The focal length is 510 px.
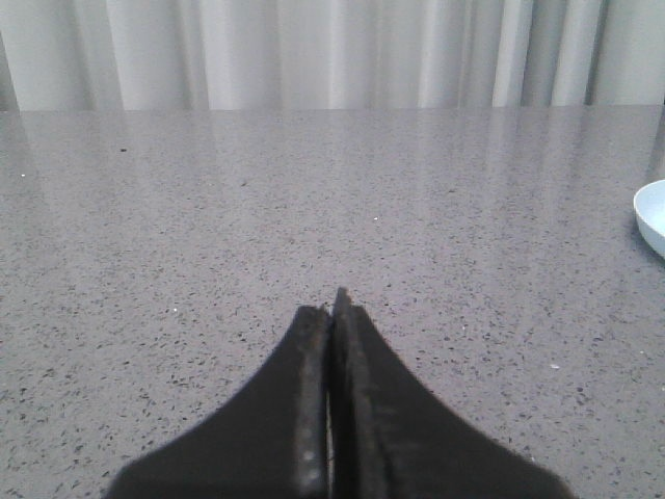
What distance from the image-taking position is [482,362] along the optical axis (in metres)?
0.23

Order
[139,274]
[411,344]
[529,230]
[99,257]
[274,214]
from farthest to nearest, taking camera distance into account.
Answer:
[274,214] > [529,230] > [99,257] > [139,274] > [411,344]

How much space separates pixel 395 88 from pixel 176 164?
14.44 inches

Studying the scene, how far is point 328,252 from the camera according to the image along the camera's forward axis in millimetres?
333

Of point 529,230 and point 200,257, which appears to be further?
point 529,230

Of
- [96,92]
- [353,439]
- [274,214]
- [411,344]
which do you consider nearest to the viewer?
[353,439]

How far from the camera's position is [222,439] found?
2.57 inches

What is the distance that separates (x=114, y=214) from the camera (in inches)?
15.57

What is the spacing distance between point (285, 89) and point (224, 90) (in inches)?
3.43

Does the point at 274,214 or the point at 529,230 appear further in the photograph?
the point at 274,214

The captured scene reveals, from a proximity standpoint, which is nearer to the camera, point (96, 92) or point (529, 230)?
point (529, 230)

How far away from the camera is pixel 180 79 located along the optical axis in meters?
0.74

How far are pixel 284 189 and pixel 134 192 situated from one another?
12.8cm

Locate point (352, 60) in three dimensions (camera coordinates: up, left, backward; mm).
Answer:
(233, -27, -719)

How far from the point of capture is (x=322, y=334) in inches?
4.10

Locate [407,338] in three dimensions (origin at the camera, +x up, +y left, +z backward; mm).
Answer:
(-55, -36, -250)

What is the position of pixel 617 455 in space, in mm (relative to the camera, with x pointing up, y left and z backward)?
(-83, -103, -186)

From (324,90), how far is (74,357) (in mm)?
570

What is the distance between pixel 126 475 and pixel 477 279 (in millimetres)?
264

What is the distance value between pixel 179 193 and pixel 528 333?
0.30m

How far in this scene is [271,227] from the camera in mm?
370

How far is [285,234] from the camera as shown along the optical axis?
0.36m

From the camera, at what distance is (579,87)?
73.2cm
